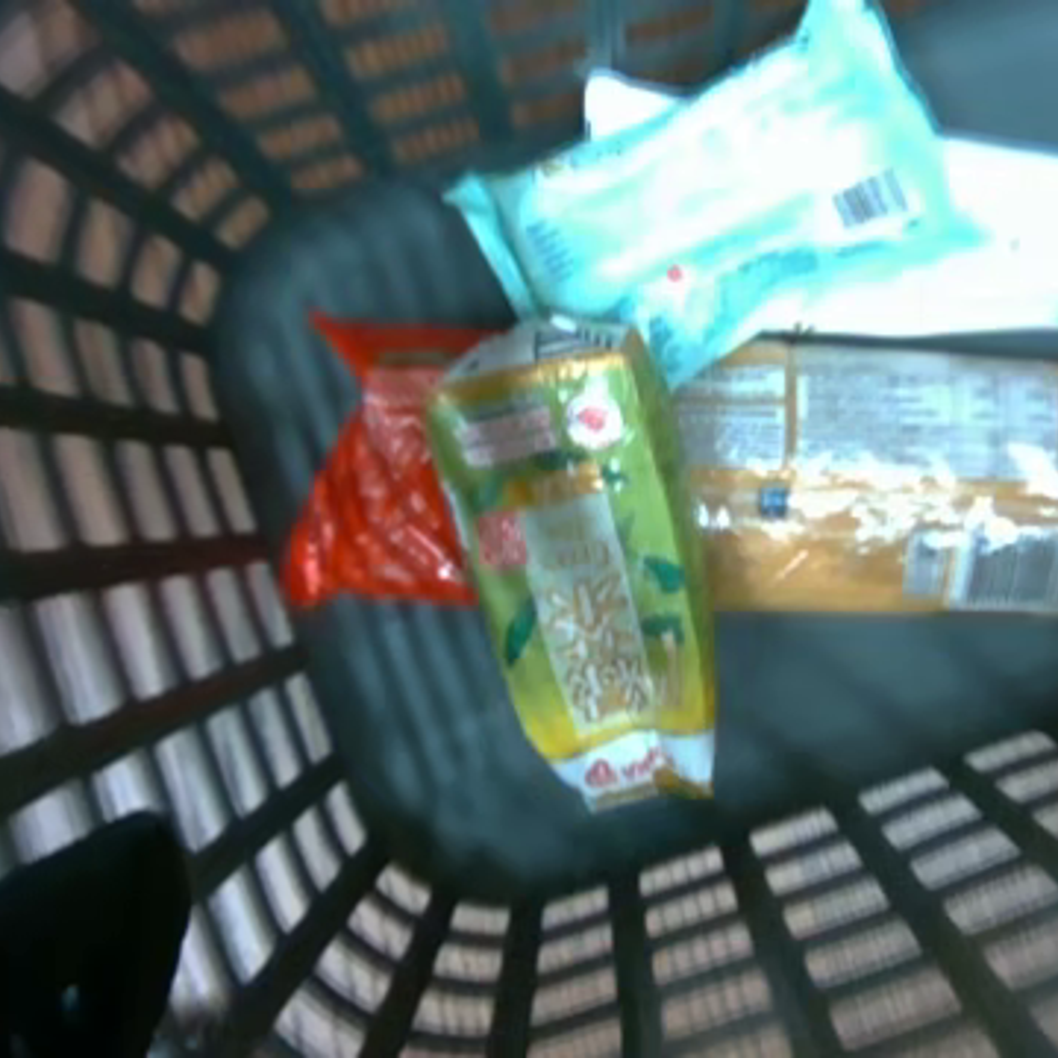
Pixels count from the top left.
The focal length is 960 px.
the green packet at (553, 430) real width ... 2.3 inches
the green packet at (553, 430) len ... 5.4 inches
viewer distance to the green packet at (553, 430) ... 9.3 inches
